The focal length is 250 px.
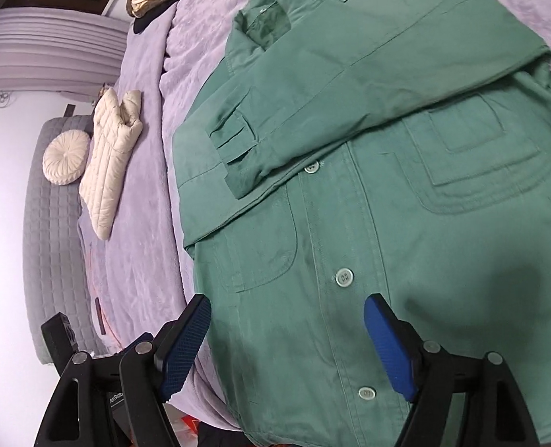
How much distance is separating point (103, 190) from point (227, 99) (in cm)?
45.0

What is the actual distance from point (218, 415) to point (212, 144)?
0.435m

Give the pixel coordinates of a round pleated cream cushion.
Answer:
(63, 155)

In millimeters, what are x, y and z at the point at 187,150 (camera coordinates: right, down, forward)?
(-138, -114, 350)

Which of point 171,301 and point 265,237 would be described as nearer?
point 265,237

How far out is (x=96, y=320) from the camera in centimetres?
84.7

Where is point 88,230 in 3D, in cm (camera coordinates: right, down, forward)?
(-91.3, 2.5, 92.6)

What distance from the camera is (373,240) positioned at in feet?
0.569

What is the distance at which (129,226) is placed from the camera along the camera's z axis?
0.524 m

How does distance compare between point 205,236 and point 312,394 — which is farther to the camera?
point 205,236

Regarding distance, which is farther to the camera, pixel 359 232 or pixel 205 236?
pixel 205 236

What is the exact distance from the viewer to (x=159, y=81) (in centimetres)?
48.6

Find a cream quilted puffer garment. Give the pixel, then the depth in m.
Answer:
(111, 162), 0.464 m

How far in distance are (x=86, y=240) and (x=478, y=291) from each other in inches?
54.33

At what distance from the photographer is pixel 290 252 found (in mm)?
223

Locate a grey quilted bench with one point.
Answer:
(50,261)

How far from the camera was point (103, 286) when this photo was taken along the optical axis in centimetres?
74.5

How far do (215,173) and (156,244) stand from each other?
0.220 m

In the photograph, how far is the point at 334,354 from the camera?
0.175 m

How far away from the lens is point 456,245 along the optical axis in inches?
5.15
